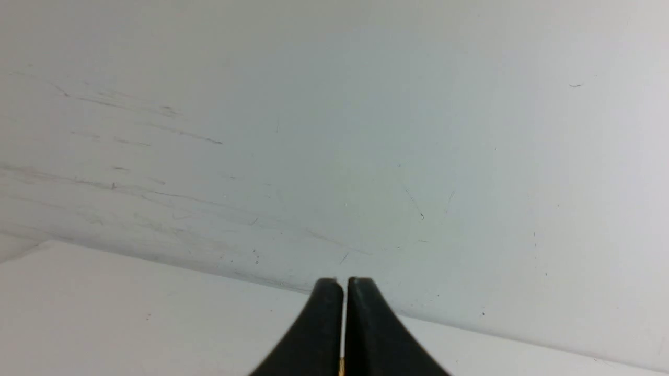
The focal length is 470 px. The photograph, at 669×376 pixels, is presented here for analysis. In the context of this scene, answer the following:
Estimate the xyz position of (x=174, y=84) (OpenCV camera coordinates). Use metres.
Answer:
(-0.242, -0.163, 0.707)

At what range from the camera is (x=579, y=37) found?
71.1 centimetres

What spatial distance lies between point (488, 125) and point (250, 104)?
0.375 metres

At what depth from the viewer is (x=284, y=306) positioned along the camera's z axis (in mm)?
735

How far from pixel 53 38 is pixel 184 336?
0.463 metres

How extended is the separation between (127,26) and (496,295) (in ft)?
2.423

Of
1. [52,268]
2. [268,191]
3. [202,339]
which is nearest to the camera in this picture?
[202,339]

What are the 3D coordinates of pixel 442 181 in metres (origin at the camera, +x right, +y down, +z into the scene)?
(0.175, -0.020, 0.777)

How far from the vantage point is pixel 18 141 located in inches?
28.09

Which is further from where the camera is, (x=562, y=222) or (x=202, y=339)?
(x=562, y=222)

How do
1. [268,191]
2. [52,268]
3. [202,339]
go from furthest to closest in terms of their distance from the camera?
[268,191] → [52,268] → [202,339]

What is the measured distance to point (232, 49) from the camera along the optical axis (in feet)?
2.286

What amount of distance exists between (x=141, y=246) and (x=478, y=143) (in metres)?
0.573

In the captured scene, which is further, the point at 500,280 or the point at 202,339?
the point at 500,280

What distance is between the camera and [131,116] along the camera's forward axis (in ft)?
2.349

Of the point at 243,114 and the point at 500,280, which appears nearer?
the point at 243,114

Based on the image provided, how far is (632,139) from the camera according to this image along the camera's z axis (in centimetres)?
76.4

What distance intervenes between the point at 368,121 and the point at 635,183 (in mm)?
463

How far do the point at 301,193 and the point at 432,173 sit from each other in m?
0.216

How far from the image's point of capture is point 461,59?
2.346 ft

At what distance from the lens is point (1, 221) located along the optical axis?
745 mm

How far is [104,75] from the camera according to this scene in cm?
69.6

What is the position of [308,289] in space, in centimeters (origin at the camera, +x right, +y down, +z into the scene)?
(-4.8, 16.4, 81.1)
